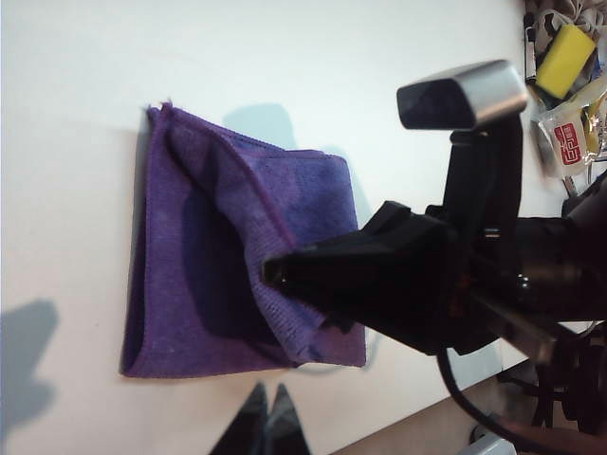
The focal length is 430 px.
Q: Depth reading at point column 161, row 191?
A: Approximately 23.3 centimeters
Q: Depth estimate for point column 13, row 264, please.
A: Approximately 19.0 centimeters
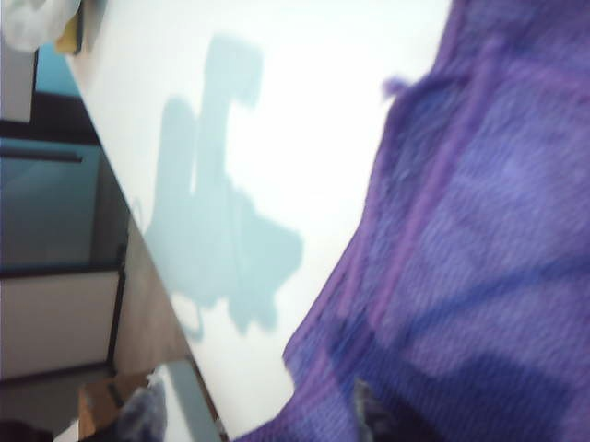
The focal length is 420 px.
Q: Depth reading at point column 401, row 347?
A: Approximately 10.7 centimeters
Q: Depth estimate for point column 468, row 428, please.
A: Approximately 9.4 centimeters
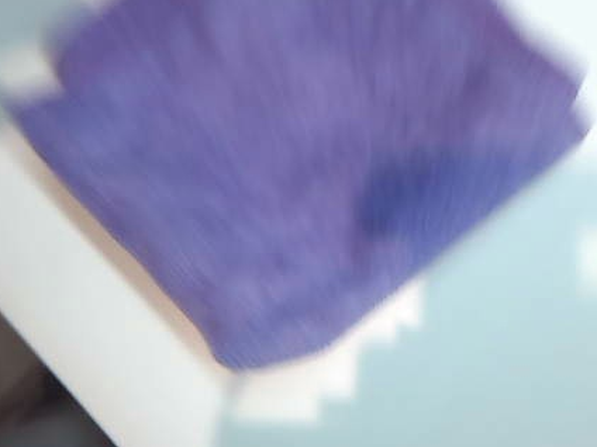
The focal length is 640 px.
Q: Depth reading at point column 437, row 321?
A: Approximately 23.8 centimeters
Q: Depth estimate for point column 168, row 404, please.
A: Approximately 25.8 centimeters
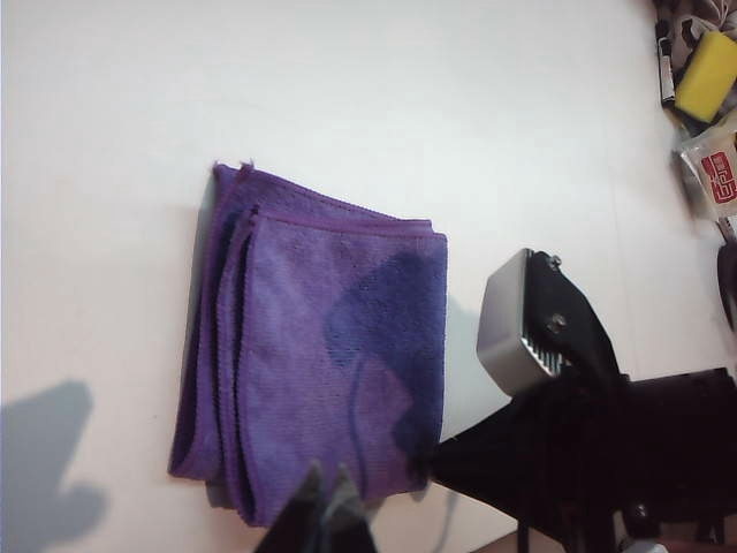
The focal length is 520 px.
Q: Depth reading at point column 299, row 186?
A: Approximately 27.3 centimeters
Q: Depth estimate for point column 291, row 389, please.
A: Approximately 25.2 centimeters
